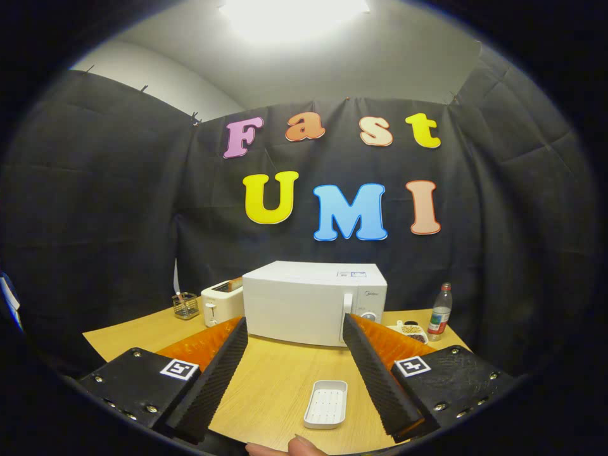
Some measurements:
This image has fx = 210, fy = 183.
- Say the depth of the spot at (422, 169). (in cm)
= 89.8
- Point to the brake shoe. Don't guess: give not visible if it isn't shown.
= not visible
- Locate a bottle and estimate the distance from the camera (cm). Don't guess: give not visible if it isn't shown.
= (440, 311), 45.7 cm
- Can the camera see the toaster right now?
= yep
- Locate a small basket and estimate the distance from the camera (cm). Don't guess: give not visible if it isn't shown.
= (185, 305), 66.1 cm
